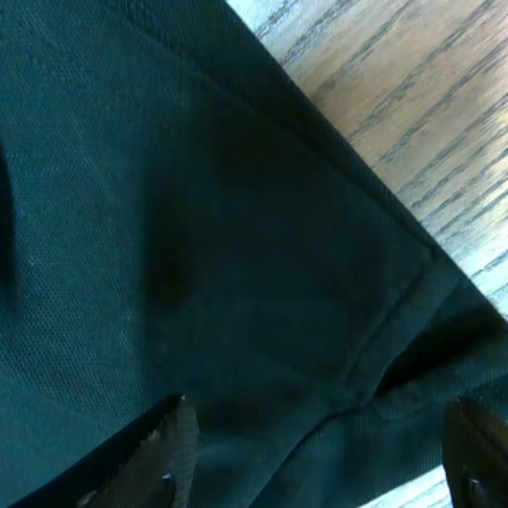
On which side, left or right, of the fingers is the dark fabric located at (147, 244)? left
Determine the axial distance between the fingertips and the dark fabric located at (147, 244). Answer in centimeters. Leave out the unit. 3.4
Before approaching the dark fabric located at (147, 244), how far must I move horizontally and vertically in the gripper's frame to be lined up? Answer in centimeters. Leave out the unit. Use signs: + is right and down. -4.3, -2.5
